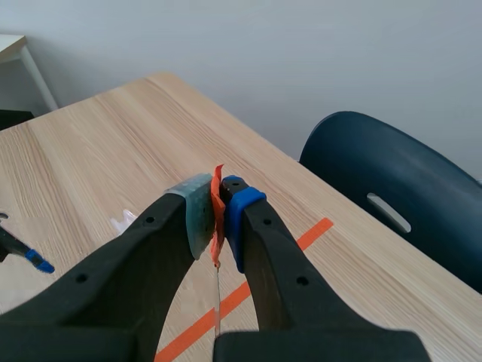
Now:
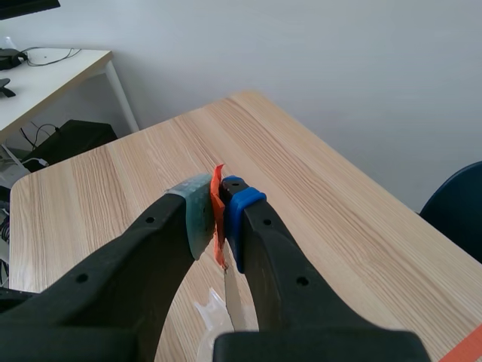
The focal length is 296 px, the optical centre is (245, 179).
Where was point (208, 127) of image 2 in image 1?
[128, 104]
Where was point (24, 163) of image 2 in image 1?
out of view
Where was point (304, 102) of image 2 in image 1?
[220, 85]
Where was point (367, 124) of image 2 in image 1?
[274, 103]
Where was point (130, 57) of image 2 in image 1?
[47, 43]
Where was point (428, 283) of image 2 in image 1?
[294, 203]
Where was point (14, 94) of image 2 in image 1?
out of view
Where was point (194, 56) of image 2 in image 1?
[114, 42]
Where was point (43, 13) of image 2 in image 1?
out of view
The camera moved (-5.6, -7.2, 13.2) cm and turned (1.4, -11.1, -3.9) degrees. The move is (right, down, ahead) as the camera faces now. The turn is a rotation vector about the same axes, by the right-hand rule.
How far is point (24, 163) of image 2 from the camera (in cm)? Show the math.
In image 1: out of view, so can't triangulate
Estimated depth: about 113.2 cm
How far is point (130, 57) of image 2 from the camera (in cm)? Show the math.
In image 1: (47, 43)
Lens distortion: small
Without the rotation = (47, 43) rotated by (-1.4, 11.1, 3.9) degrees = (131, 54)
Shift in y = 54 - 57 = -3 px, too small to triangulate
Estimated depth: about 116.5 cm
